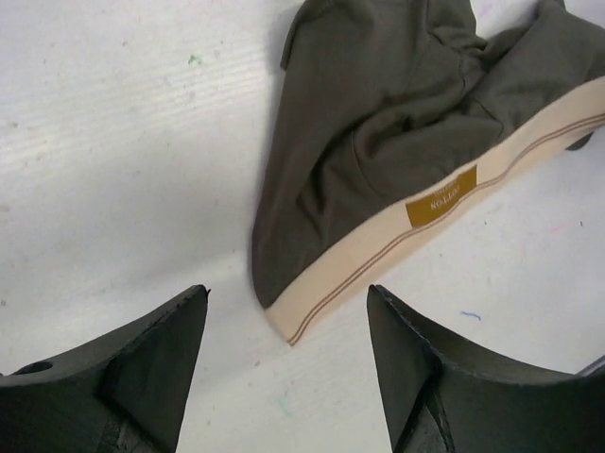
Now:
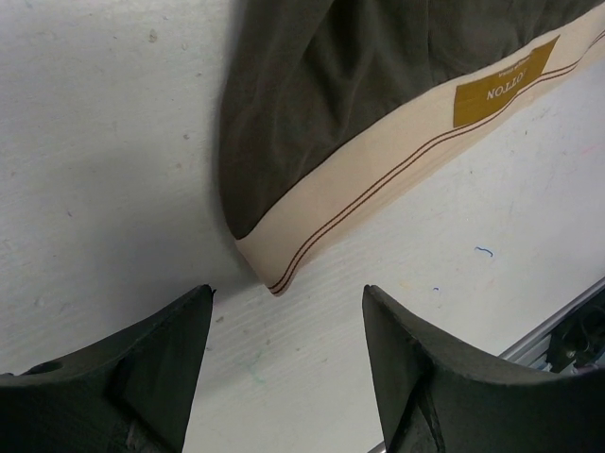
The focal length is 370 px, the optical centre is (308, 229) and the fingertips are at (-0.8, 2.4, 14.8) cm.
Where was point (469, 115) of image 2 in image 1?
[422, 219]
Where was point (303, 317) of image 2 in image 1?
[318, 365]
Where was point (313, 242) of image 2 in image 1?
[317, 311]
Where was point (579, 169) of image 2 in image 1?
[553, 244]
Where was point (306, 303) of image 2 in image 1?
[319, 354]
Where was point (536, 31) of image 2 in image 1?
[455, 165]
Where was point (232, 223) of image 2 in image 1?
[260, 299]
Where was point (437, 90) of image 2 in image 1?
[390, 207]
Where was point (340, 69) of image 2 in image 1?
[316, 208]
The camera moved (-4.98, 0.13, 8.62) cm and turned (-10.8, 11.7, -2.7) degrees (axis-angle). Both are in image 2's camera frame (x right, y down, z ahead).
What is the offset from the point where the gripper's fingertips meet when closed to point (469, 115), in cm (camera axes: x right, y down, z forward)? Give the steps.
In image 1: (422, 219)
Lens distortion: small
Without the rotation = (422, 219) rotated by (10.8, -11.7, 2.7) degrees = (346, 153)
Disparity in x = 346 − 469 = -123 px
Pixels from centre = 346 − 308 = 38 px
Depth = (focal length × move right − pixels from centre × move ahead) / disparity = (370 × (-4.98) − 38 × 8.62) / (-123) = (-1842.6 − 327.56) / (-123) = -2170.16 / (-123) = 17.6 cm
Right of the camera = (x − centre x) × depth / focal length = (469 − 308) × 17.6 / 370 = 7.7 cm
Down from the camera = (y − centre y) × depth / focal length = (115 − 229) × 17.6 / 370 = -5.4 cm
From the fingertips = (right, down, depth) − fingertips = (7.7, -5.4, 17.6) − (-0.8, 2.4, 14.8) = (8.5, -7.8, 2.8) cm
Between the fingers? no
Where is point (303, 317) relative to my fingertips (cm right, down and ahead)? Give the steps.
In image 1: (318, 365)
Lens distortion: small
Without the rotation = (318, 365) rotated by (10.8, -11.7, 2.7) degrees = (238, 290)
Disparity in x = 238 − 303 = -65 px
Pixels from centre = 238 − 308 = -70 px
Depth = (focal length × move right − pixels from centre × move ahead) / disparity = (370 × (-4.98) − (-70) × 8.62) / (-65) = (-1842.6 − (-603.4)) / (-65) = -1239.2 / (-65) = 19.1 cm
Right of the camera = (x − centre x) × depth / focal length = (303 − 308) × 19.1 / 370 = -0.3 cm
Down from the camera = (y − centre y) × depth / focal length = (317 − 229) × 19.1 / 370 = 4.5 cm
From the fingertips = (right, down, depth) − fingertips = (-0.3, 4.5, 19.1) − (-0.8, 2.4, 14.8) = (0.5, 2.1, 4.3) cm
Between the fingers? no
